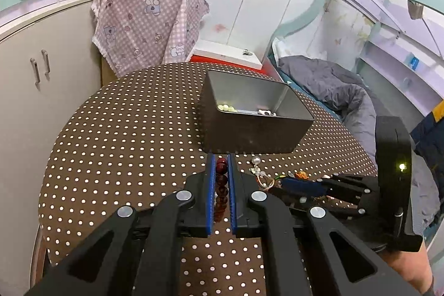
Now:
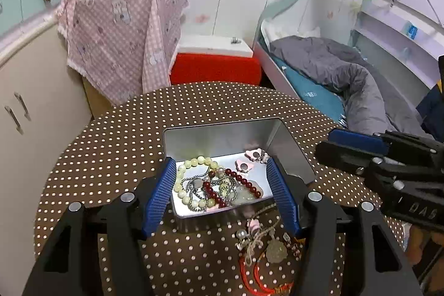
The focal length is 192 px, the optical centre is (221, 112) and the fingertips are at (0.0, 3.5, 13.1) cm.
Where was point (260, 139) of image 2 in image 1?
[269, 103]
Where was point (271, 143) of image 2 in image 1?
[279, 107]
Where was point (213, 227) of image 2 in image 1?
[233, 151]
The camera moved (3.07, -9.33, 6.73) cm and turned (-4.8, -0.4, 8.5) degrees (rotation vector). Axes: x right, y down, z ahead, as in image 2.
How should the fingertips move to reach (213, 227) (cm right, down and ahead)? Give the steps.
Match in image 1: (233, 151)
Lens distortion: too large to triangulate
Estimated depth ≈ 17.1 cm
Right of the camera ≈ -0.8 cm
Down from the camera ≈ 11.8 cm
Offset = (right, down, depth) - fingertips = (-0.8, 11.8, 17.1) - (0.0, 3.5, 13.1) = (-0.8, 8.3, 4.0) cm
Between the fingers? no
